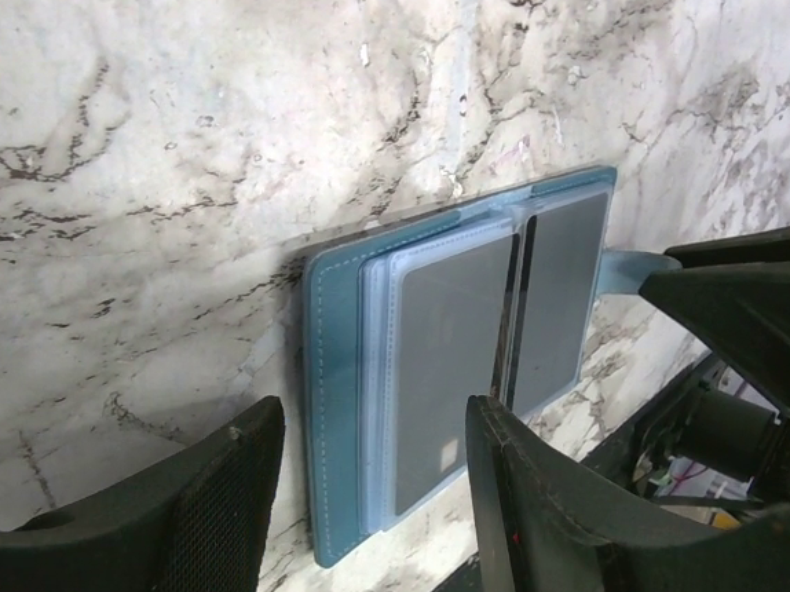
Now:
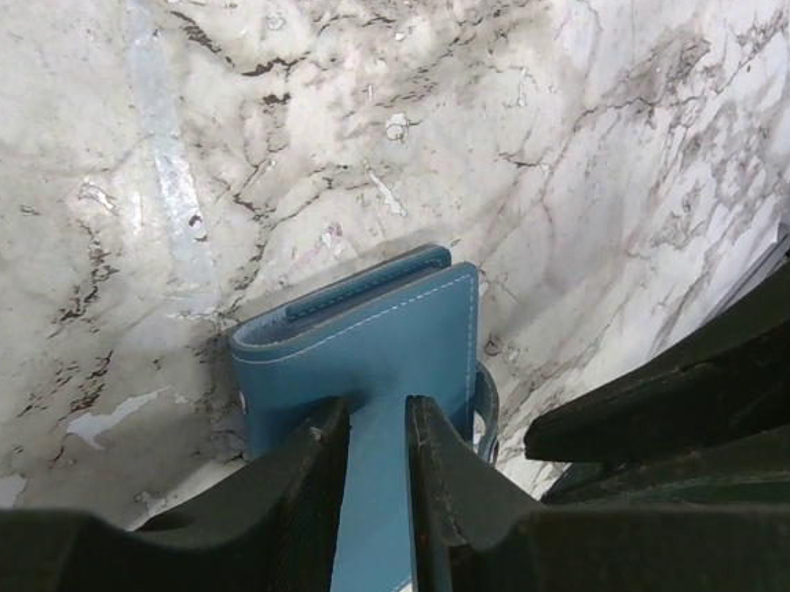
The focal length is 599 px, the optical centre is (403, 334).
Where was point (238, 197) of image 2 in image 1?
[487, 91]
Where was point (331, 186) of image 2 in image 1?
[532, 105]
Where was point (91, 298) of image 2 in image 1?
[403, 131]
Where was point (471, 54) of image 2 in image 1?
[623, 36]
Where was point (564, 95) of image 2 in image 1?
[667, 91]
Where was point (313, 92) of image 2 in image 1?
[539, 31]
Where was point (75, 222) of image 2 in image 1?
[411, 72]
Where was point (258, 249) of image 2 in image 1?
[486, 136]
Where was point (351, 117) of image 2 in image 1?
[553, 58]
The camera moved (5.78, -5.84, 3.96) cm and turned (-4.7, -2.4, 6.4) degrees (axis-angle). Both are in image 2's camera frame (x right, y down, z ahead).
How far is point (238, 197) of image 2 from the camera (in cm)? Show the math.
Same point in image 1: (487, 91)
Lens distortion: small
Corrected for the turn = (487, 91) rotated by (4.7, 2.4, -6.4) degrees = (485, 20)
Disparity in x = 485 − 238 = 247 px
Pixels from centre = 485 − 403 = 82 px
Depth = (focal length × move right − pixels from centre × move ahead) ÷ disparity = (599 × 5.78 − 82 × 3.96) ÷ 247 = (3462.22 − 324.72) ÷ 247 = 3137.5 ÷ 247 = 12.7 cm
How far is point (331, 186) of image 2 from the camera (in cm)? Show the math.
Same point in image 1: (532, 105)
Lens distortion: small
Corrected for the turn = (532, 105) rotated by (4.7, 2.4, -6.4) degrees = (533, 29)
Disparity in x = 533 − 331 = 202 px
Pixels from centre = 533 − 403 = 130 px
Depth = (focal length × move right − pixels from centre × move ahead) ÷ disparity = (599 × 5.78 − 130 × 3.96) ÷ 202 = (3462.22 − 514.8) ÷ 202 = 2947.42 ÷ 202 = 14.6 cm
